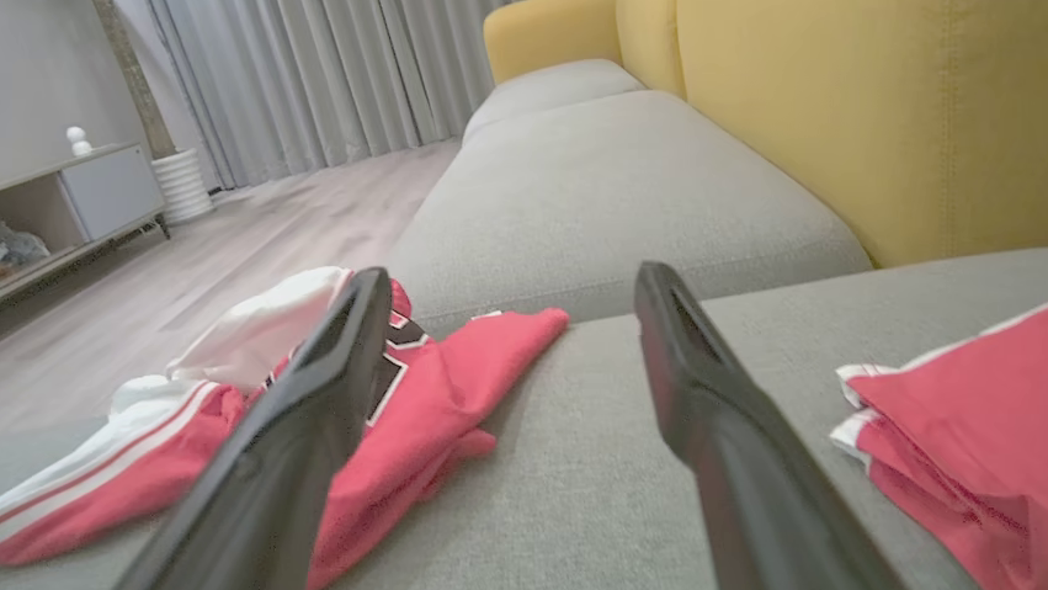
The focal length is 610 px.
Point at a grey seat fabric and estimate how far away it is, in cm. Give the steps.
Pixel: (595, 185)
Edge pixels: (396, 244), (784, 174)
Span in the image = √((784 − 396)² + (244 − 174)²) = 394 px
Physical span ≈ 49.6 cm
Depth = focal length × physical span ÷ span in the image = 610 × 49.6 ÷ 394 = 76.8 cm
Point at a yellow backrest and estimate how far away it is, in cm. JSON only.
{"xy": [989, 25], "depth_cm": 45.4}
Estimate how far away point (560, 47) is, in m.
2.711
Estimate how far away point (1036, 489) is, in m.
0.181
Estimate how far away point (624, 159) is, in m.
0.865
